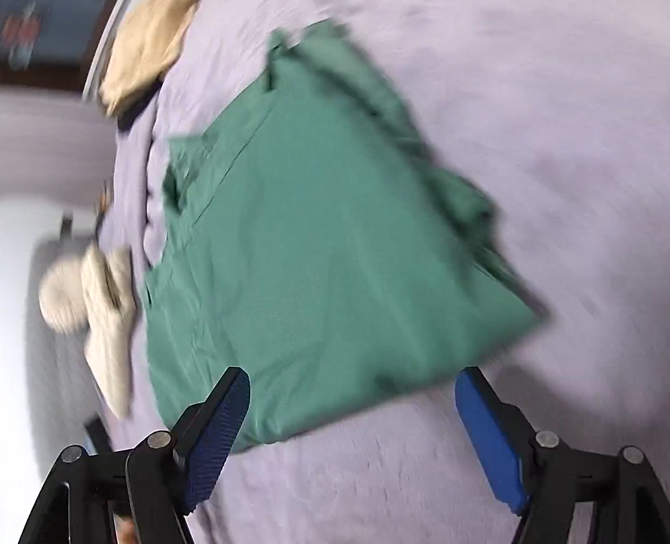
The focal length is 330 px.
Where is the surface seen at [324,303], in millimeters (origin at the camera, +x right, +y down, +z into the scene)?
(-6, 19, 198)

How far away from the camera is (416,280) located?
0.145m

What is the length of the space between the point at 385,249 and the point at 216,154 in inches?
9.65

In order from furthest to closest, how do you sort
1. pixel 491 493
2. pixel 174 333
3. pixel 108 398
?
pixel 108 398, pixel 174 333, pixel 491 493

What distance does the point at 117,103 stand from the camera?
81.4 centimetres

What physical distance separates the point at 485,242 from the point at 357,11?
0.675 ft

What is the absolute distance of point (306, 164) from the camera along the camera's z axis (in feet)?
0.690

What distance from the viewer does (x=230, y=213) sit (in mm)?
294

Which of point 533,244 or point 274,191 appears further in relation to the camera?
point 274,191

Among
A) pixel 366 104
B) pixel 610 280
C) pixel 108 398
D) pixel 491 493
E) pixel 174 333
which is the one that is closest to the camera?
pixel 610 280

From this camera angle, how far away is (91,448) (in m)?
0.260

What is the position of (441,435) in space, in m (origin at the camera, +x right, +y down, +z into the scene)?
(0.048, 0.074, 0.132)

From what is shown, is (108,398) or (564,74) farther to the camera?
(108,398)

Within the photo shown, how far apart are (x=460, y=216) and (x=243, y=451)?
0.932ft

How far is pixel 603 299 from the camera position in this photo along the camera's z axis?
0.291ft

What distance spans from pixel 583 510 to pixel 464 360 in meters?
0.087

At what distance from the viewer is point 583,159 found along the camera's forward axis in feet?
0.311

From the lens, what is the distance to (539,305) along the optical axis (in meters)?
0.109

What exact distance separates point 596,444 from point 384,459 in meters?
0.110

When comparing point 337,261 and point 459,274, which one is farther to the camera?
point 337,261

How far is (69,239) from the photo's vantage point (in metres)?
1.650

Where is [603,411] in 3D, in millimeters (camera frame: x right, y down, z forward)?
(94, 48, 81)

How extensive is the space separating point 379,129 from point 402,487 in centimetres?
18.6
